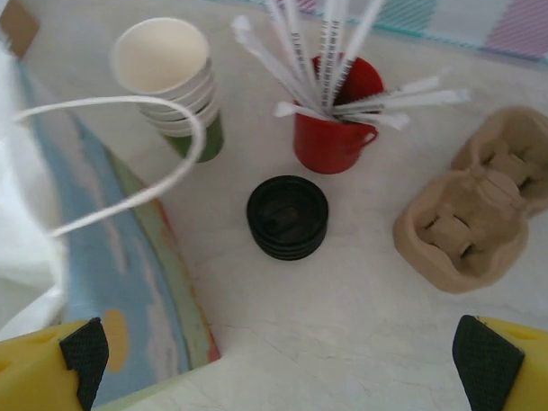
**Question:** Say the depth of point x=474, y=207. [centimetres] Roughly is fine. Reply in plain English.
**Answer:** Roughly 37 cm from the viewpoint.

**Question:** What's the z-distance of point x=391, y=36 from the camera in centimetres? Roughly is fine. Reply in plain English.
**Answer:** Depth: 54 cm.

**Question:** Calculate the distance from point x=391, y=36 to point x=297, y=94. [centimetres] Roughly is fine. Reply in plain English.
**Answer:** Estimated: 29 cm.

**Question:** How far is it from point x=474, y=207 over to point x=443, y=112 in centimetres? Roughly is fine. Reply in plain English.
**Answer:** Roughly 18 cm in a straight line.

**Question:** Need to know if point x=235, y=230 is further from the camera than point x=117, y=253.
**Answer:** Yep.

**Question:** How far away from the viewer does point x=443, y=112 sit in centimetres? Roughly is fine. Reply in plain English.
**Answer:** Roughly 49 cm.

